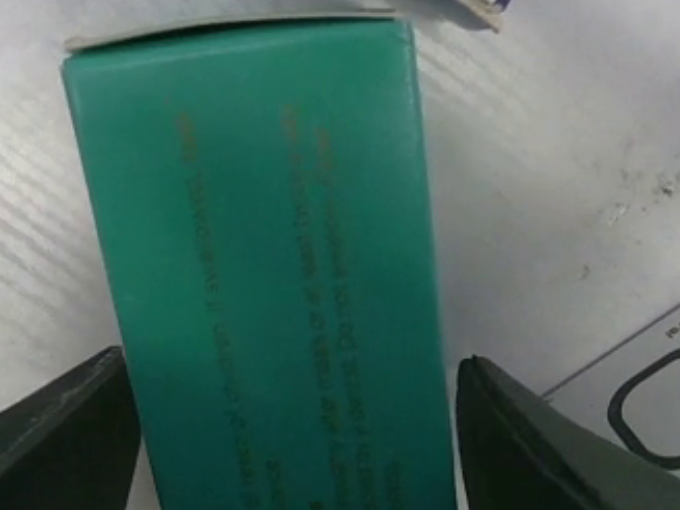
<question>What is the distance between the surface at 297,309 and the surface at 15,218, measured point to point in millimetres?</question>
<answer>67 millimeters</answer>
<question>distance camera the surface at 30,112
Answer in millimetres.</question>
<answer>137 millimeters</answer>
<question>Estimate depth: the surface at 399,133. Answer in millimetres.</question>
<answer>96 millimeters</answer>
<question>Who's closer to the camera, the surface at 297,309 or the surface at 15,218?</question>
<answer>the surface at 297,309</answer>
